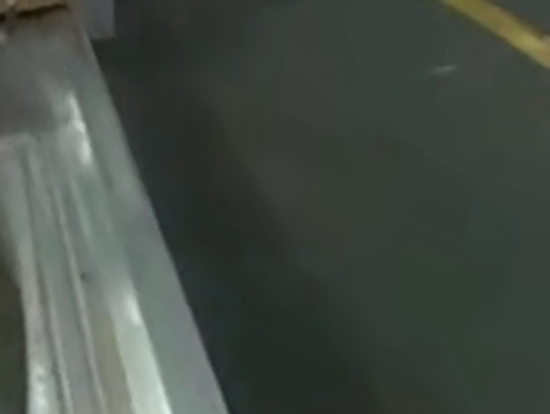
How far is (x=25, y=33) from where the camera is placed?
3.599 feet

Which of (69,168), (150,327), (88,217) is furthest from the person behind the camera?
(69,168)

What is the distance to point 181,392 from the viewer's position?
0.579m

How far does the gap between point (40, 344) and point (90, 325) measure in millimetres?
28

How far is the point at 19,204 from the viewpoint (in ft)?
2.538

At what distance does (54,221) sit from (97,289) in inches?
3.91

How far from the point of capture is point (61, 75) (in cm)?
101.7

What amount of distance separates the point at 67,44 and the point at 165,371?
0.537 m

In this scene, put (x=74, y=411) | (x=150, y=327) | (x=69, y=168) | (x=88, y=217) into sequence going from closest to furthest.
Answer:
(x=74, y=411) → (x=150, y=327) → (x=88, y=217) → (x=69, y=168)

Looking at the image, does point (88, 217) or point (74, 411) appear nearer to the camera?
point (74, 411)

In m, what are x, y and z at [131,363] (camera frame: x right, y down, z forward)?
(-0.072, 0.079, 0.602)

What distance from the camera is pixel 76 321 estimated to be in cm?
63.0

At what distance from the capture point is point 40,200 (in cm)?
78.0

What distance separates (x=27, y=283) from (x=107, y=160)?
186mm

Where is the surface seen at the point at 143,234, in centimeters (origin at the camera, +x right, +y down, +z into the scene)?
(-8.0, 1.7, 73.0)

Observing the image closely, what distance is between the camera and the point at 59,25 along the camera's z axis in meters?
1.118

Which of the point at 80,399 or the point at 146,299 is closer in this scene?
the point at 80,399

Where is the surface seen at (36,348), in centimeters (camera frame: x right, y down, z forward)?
(-12.3, 7.3, 61.9)

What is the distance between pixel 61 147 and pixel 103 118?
0.046 meters

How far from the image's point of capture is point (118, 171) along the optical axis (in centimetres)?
81.9

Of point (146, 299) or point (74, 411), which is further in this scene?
point (146, 299)

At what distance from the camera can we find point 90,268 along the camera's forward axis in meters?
0.690

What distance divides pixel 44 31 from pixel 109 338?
0.546 m
